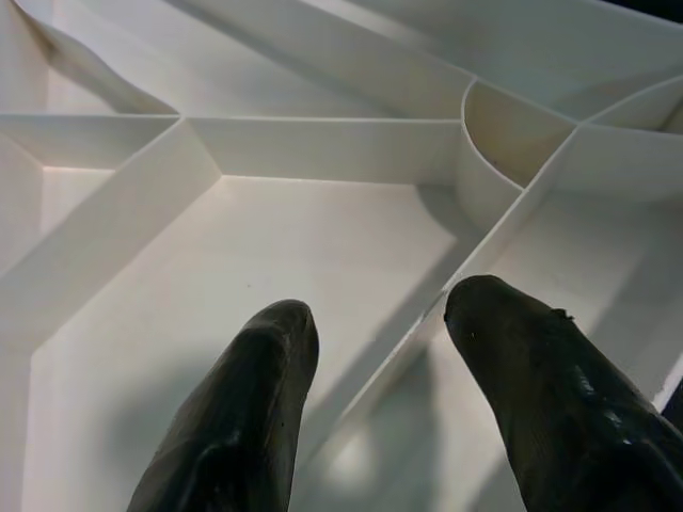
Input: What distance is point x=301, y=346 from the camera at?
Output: 0.084m.
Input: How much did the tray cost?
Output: The photo doesn't show what it cost, so I can't tell.
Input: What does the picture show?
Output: Two dark, shiny gripper fingers reach over an empty white tray split into compartments by thin straight and curved walls.
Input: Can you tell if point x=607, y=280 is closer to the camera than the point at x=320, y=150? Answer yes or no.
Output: Yes.
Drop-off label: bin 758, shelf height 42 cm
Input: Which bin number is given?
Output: The bin number given is 758.
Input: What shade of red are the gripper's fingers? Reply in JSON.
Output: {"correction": "The gripper's fingers are not red", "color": "black"}
